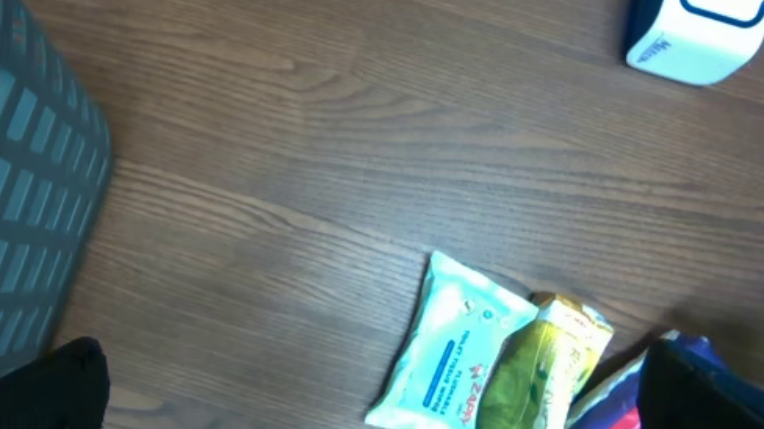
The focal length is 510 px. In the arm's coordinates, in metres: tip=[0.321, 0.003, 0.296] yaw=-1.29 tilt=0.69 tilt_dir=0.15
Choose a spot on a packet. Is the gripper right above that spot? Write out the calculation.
Packet: pixel (468, 313)
Spot straight below the gripper: (318, 322)
Error right in the image ≈ 0.109 m
Error up in the image ≈ 0.008 m
Image right, in the arm's axes = (cos(yaw), sin(yaw)) = (cos(-1.29), sin(-1.29)) = (0.277, -0.961)
Image up, in the arm's axes = (-sin(yaw), cos(yaw)) = (0.961, 0.277)
Move = error right × image right + error up × image up = 0.109 × (0.277, -0.961) + 0.008 × (0.961, 0.277) = (0.038, -0.103) m
Target = tip + move = (0.321, 0.003) + (0.038, -0.103) = (0.359, -0.100) m
Distance to move = √(0.038² + (-0.103)²) = 0.110 m
Lined up (within 0.02 m)? 0.110 ≥ 0.02, so no
